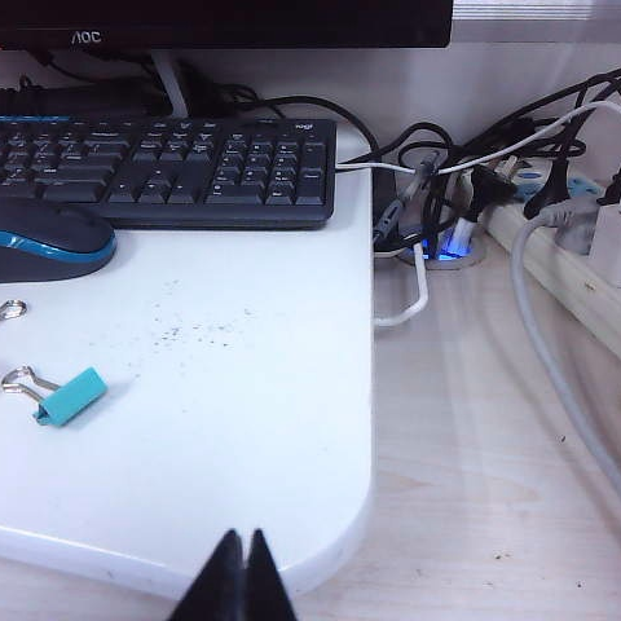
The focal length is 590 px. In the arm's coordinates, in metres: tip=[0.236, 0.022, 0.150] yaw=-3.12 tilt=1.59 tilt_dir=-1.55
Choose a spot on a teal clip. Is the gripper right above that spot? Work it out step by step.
Teal clip: pixel (67, 396)
Spot straight below the gripper: below the image
Offset right in the image: about -0.088 m
Offset up in the image: about 0.121 m
Image right, in the arm's axes = (cos(yaw), sin(yaw)) = (cos(-3.12), sin(-3.12)) = (-1.000, -0.022)
Image up, in the arm's axes = (-sin(yaw), cos(yaw)) = (0.022, -1.000)
Move = offset right * image right + offset up * image up = -0.088 * (-1.000, -0.022) + 0.121 * (0.022, -1.000) = (0.091, -0.119) m
New position = tip + move = (0.236, 0.022) + (0.091, -0.119) = (0.327, -0.097) m
Length of the move = sqrt(0.091^2 + (-0.119)^2) = 0.150 m
Lined up (within 0.02 m)? 0.150 >= 0.02, so no
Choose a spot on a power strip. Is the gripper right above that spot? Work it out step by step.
Power strip: pixel (591, 296)
Spot straight below the gripper: below the image
Offset right in the image: about 0.185 m
Offset up in the image: about 0.265 m
Image right, in the arm's axes = (cos(yaw), sin(yaw)) = (cos(-3.12), sin(-3.12)) = (-1.000, -0.022)
Image up, in the arm's axes = (-sin(yaw), cos(yaw)) = (0.022, -1.000)
Move = offset right * image right + offset up * image up = 0.185 * (-1.000, -0.022) + 0.265 * (0.022, -1.000) = (-0.179, -0.269) m
New position = tip + move = (0.236, 0.022) + (-0.179, -0.269) = (0.057, -0.247) m
Length of the move = sqrt((-0.179)^2 + (-0.269)^2) = 0.323 m
Lined up (within 0.02 m)? 0.323 >= 0.02, so no
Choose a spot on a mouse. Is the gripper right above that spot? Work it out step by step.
Mouse: pixel (18, 242)
Spot straight below the gripper: below the image
Offset right in the image: about -0.147 m
Offset up in the image: about 0.224 m
Image right, in the arm's axes = (cos(yaw), sin(yaw)) = (cos(-3.12), sin(-3.12)) = (-1.000, -0.022)
Image up, in the arm's axes = (-sin(yaw), cos(yaw)) = (0.022, -1.000)
Move = offset right * image right + offset up * image up = -0.147 * (-1.000, -0.022) + 0.224 * (0.022, -1.000) = (0.152, -0.221) m
New position = tip + move = (0.236, 0.022) + (0.152, -0.221) = (0.388, -0.199) m
Length of the move = sqrt(0.152^2 + (-0.221)^2) = 0.268 m
Lined up (within 0.02 m)? 0.268 >= 0.02, so no
